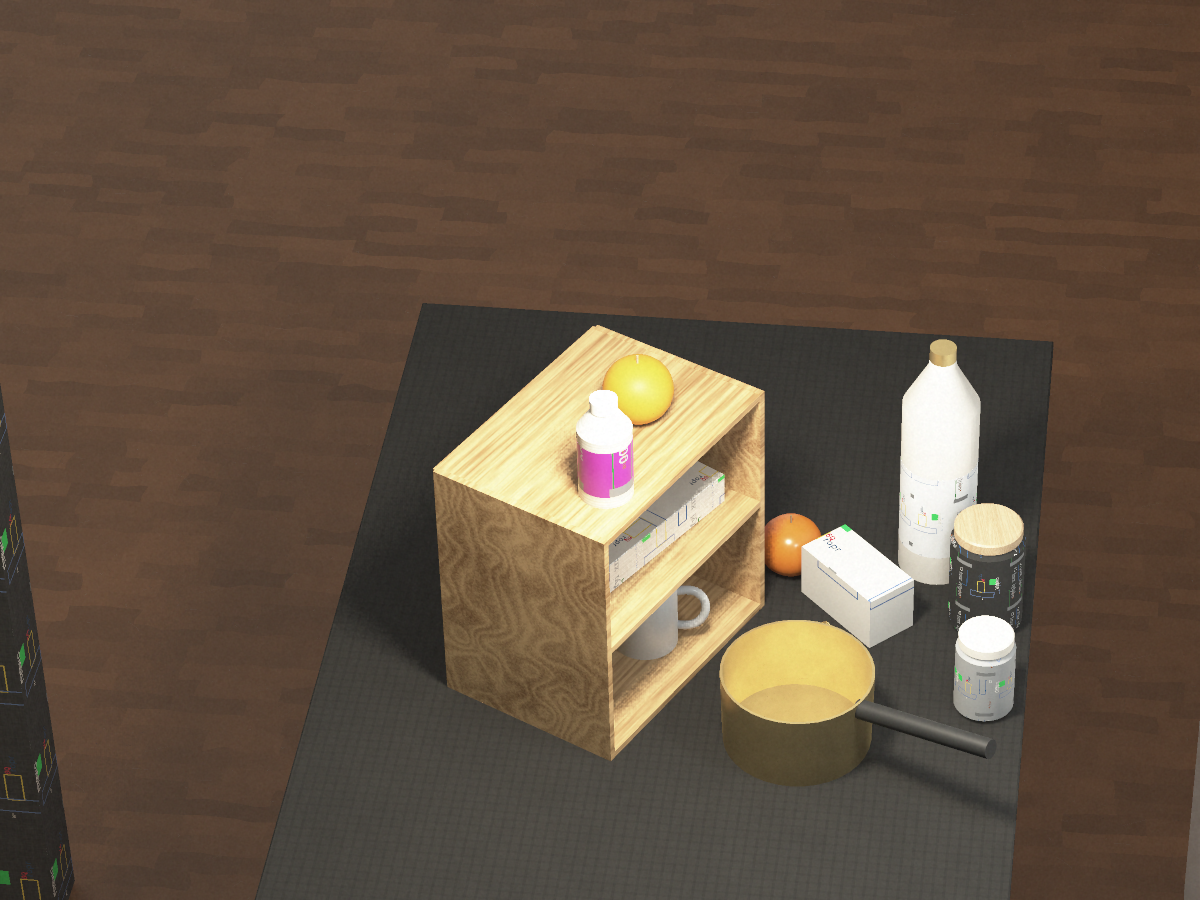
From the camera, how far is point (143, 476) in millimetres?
6361

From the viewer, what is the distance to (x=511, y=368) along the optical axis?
500.6 cm

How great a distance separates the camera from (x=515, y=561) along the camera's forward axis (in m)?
4.357

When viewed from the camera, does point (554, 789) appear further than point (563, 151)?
No

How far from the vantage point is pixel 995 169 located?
6.955 meters

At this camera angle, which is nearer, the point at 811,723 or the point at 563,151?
the point at 811,723

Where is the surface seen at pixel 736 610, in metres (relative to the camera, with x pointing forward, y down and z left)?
(4.629, 0.184, -0.156)

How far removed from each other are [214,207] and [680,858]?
9.294ft

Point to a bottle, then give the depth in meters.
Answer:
(605, 453), 4.253 meters

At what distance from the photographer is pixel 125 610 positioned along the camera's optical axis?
611.1 centimetres

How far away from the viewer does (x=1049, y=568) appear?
6.133 meters

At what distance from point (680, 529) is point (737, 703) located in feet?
0.741

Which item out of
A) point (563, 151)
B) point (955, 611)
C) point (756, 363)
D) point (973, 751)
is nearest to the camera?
point (973, 751)

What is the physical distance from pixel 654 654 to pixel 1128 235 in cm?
245.2

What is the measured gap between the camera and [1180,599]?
19.915ft

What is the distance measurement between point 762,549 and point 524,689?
33.0 centimetres

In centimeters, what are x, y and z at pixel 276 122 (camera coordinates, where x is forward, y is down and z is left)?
(712.3, -57.7, 57.0)

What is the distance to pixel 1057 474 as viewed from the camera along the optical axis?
630.7 centimetres
